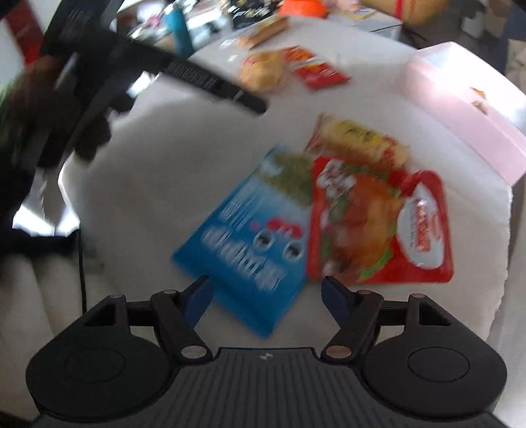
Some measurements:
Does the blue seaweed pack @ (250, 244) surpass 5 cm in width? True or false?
true

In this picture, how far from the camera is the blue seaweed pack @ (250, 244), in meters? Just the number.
0.18

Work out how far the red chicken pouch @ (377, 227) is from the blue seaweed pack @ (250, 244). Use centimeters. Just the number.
10

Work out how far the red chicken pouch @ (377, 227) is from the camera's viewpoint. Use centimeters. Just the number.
17

